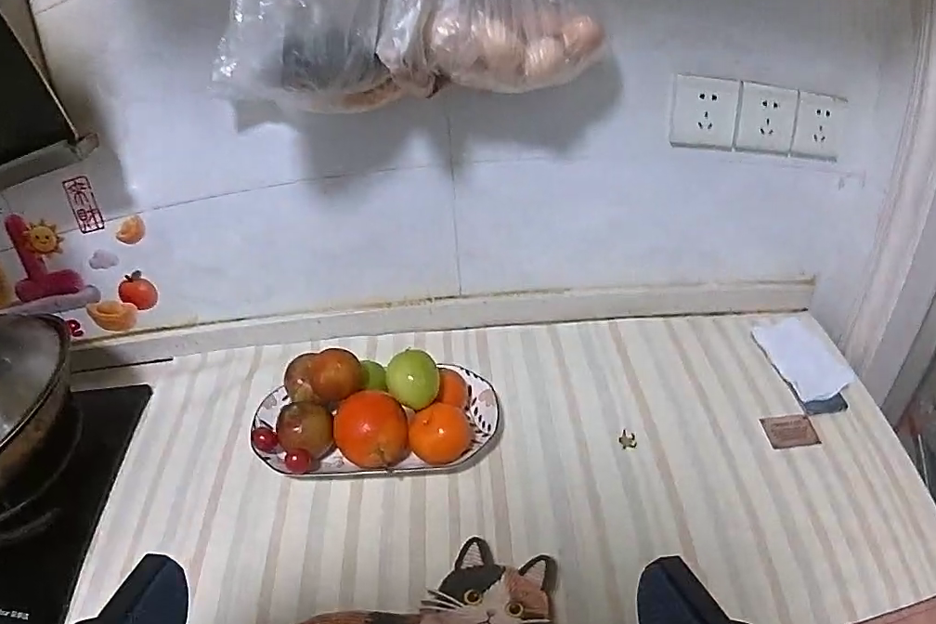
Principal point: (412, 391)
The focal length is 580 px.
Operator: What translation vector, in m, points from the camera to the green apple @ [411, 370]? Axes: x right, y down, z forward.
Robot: (0.002, -0.029, 0.573)
